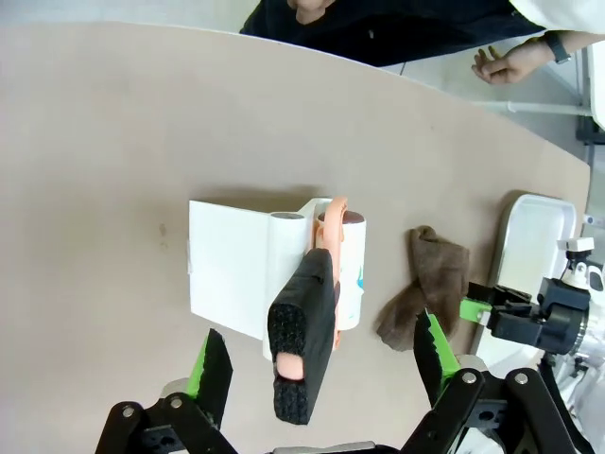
**distance camera the point at (105, 215)**
9.5 in

**Give me the range from the camera to the point at (375, 186).**
13.9 in

**Kindly provide the distance between the point at (310, 131) and the point at (288, 269).**
5.7 in

**How far into the scene is the point at (488, 157), counting from the camera?**
16.8 in

**The point at (357, 328) vs the point at (81, 145), which is nearer the lens?**
The point at (81, 145)

**Distance of the point at (288, 269) from the lens?**
8.8 in

**Can you tell how far the point at (310, 131) is from the camera?**
11.9 in

